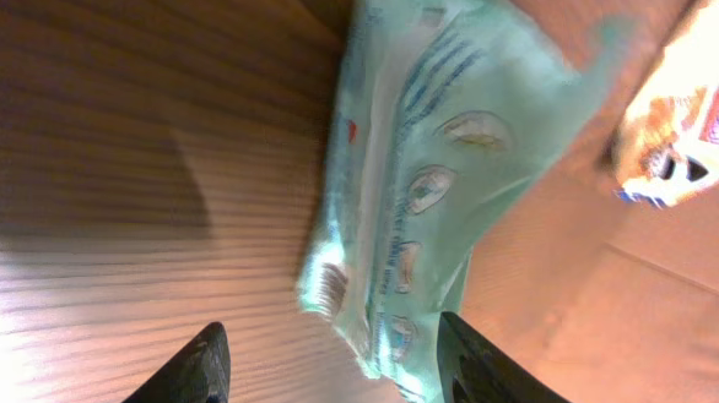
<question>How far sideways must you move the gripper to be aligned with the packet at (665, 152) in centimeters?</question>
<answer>25.8 right</answer>
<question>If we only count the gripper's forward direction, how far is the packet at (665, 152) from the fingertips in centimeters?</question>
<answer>21.9</answer>
